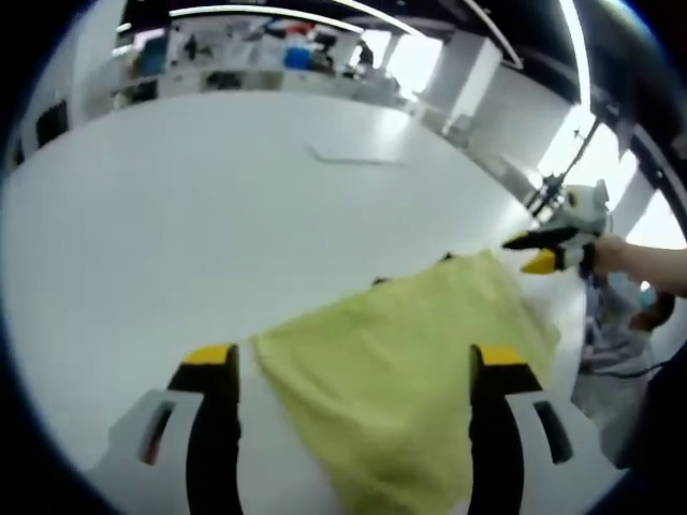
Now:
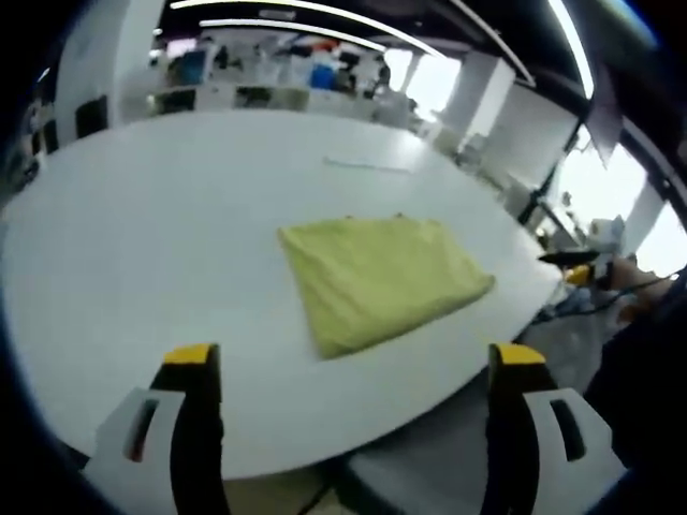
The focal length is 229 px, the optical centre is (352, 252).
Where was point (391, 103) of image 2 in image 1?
[374, 83]
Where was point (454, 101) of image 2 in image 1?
[436, 82]
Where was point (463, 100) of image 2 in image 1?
[447, 80]
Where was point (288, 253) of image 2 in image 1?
[277, 399]
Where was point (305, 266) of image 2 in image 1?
[321, 431]
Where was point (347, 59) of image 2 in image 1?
[323, 40]
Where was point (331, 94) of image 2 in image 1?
[307, 75]
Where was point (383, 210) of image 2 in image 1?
[419, 244]
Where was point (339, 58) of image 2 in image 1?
[315, 40]
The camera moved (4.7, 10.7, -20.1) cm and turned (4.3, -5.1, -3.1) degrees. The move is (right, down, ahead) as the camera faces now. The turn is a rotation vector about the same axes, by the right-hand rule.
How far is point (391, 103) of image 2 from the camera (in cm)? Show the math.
Match in image 1: (374, 83)
Lens distortion: too large to triangulate
Depth by eye ≈ 224.4 cm
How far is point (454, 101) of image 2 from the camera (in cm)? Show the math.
Match in image 1: (436, 82)
Lens distortion: too large to triangulate
Depth by eye ≈ 358.0 cm
